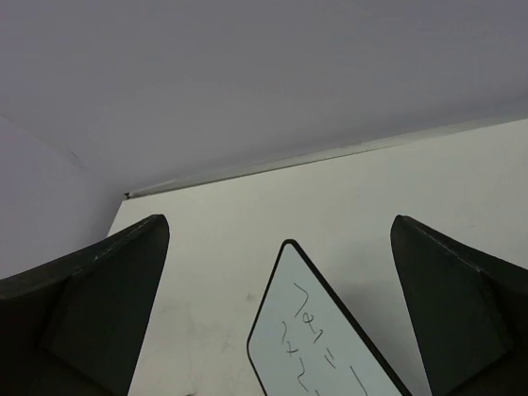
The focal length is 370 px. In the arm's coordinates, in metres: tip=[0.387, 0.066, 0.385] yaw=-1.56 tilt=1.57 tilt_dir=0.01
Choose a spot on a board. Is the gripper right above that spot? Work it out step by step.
Board: pixel (310, 351)
Going straight down, the gripper lands at: (456, 384)
Offset right in the picture: about -0.125 m
Offset up in the picture: about 0.027 m
Picture right, in the arm's axes = (cos(yaw), sin(yaw)) = (cos(-1.56), sin(-1.56)) = (0.011, -1.000)
Picture up, in the arm's axes = (-sin(yaw), cos(yaw)) = (1.000, 0.011)
Move = offset right * picture right + offset up * picture up = -0.125 * (0.011, -1.000) + 0.027 * (1.000, 0.011) = (0.026, 0.125) m
Goal = tip + move = (0.387, 0.066) + (0.026, 0.125) = (0.413, 0.191) m
Length of the move = sqrt(0.026^2 + 0.125^2) = 0.128 m
Lined up (within 0.02 m)? 0.128 >= 0.02, so no
